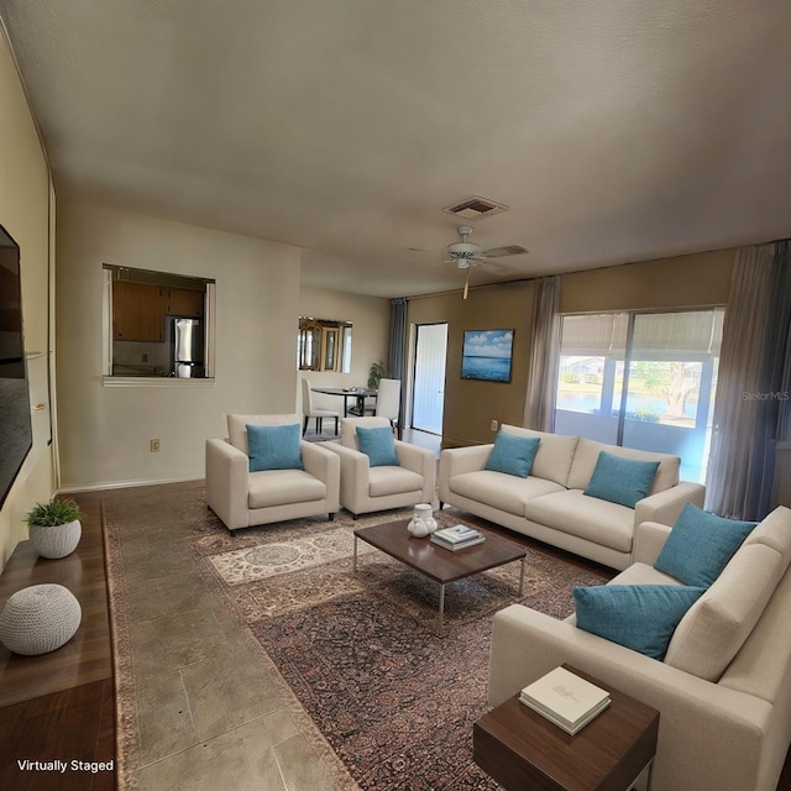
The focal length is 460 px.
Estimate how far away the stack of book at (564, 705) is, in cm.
127.4
